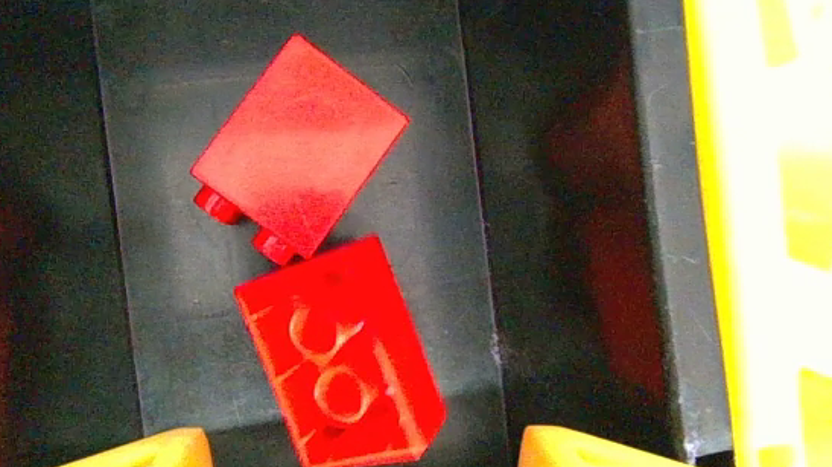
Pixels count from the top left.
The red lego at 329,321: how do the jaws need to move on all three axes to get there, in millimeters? Left 7 millimeters, up 1 millimeter, forward 38 millimeters
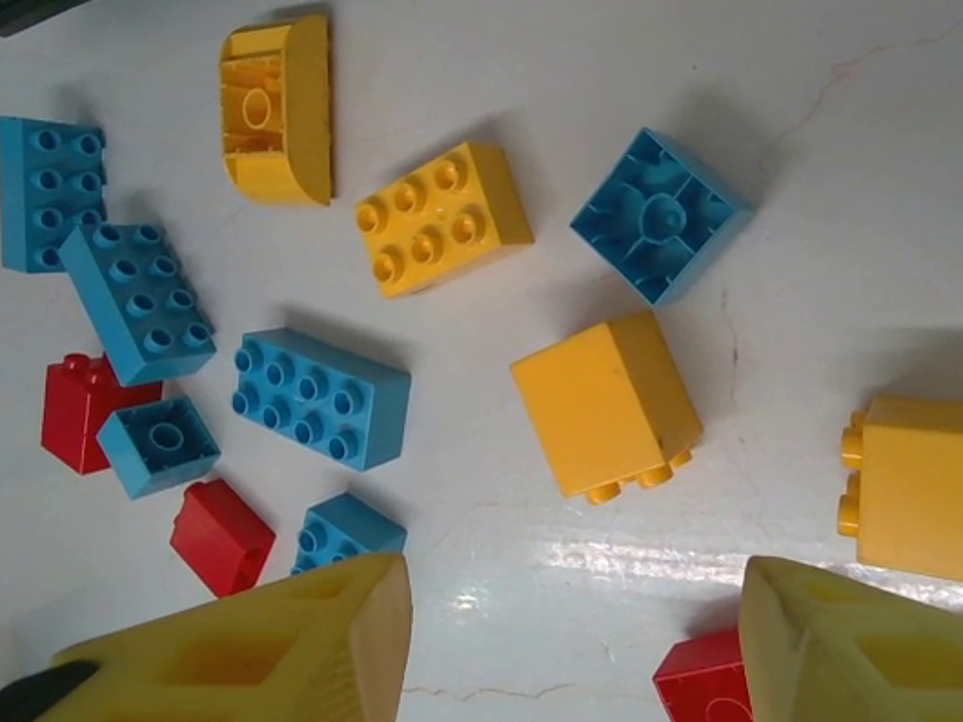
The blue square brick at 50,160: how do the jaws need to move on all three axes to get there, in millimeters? Left 219 millimeters, up 4 millimeters, forward 226 millimeters
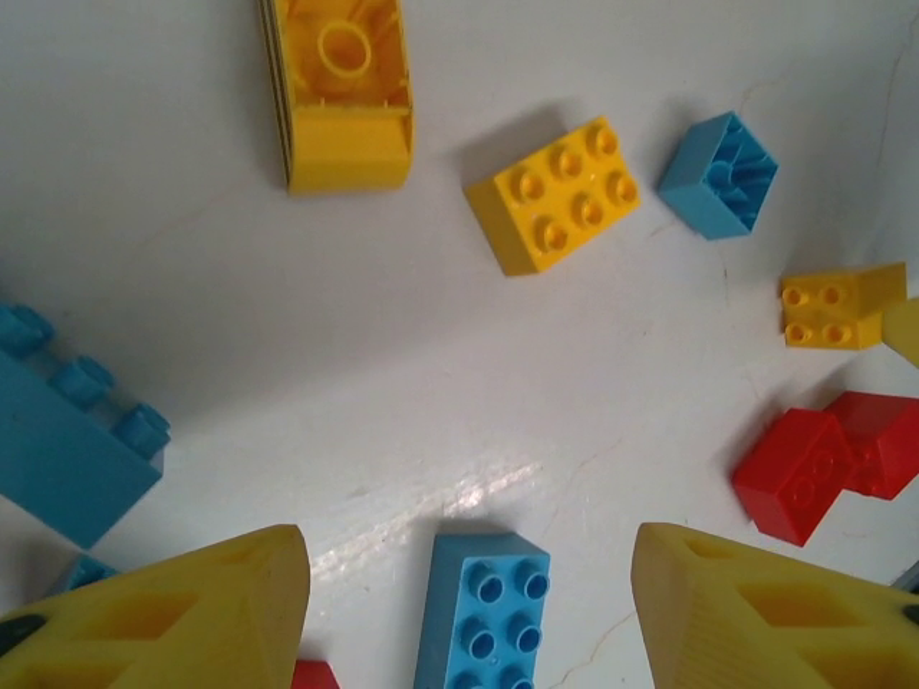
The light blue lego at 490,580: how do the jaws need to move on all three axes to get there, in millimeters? Right 7 millimeters, down 61 millimeters, forward 49 millimeters
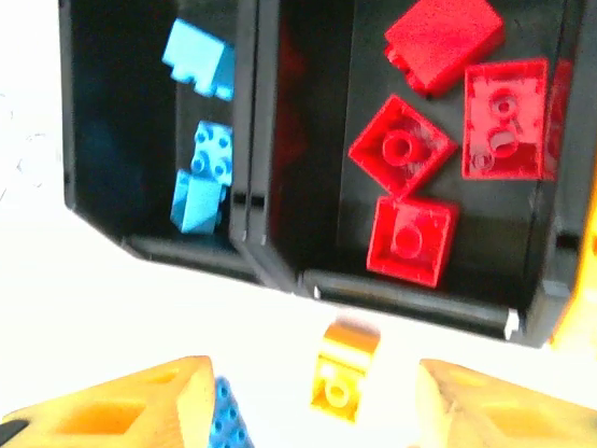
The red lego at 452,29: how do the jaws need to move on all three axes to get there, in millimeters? Right 57 millimeters, up 67 millimeters, forward 125 millimeters
